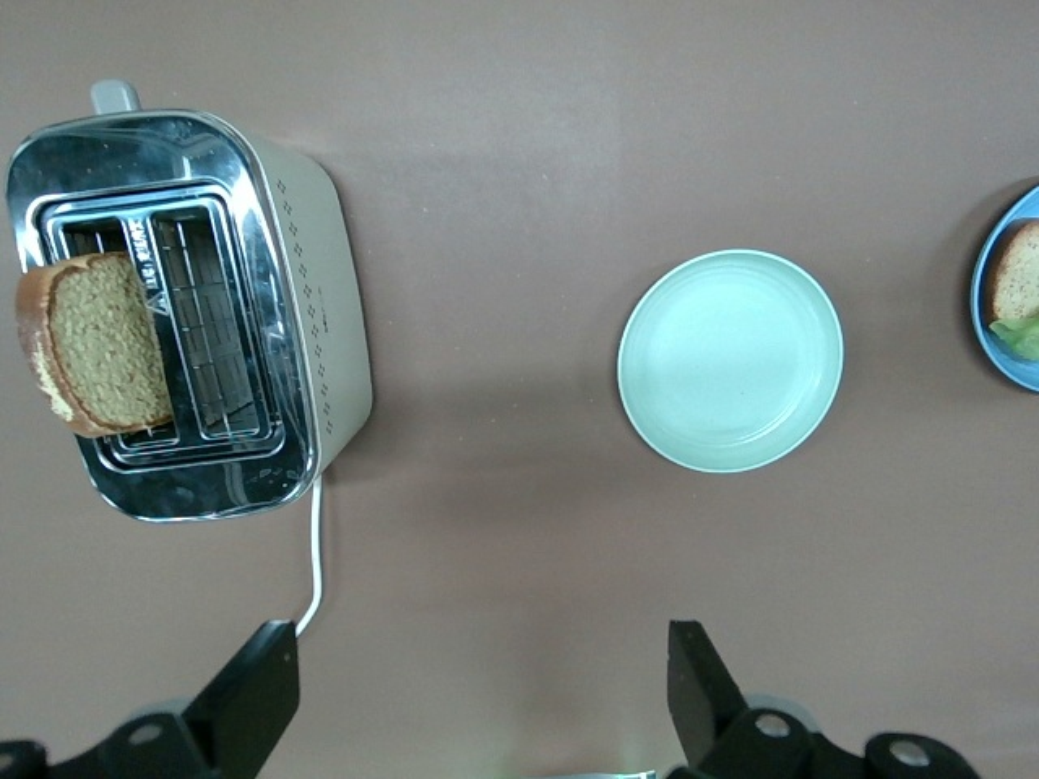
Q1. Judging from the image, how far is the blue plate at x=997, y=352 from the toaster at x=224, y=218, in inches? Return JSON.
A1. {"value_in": 24.8}

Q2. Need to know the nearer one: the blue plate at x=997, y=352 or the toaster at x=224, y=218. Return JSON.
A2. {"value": "toaster"}

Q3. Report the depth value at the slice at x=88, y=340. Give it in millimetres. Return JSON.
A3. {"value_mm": 352}

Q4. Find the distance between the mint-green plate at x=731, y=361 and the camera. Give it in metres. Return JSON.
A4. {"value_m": 0.568}

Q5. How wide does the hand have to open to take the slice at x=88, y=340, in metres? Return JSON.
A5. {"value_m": 0.070}

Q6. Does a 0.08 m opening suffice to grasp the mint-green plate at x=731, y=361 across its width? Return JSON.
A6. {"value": false}

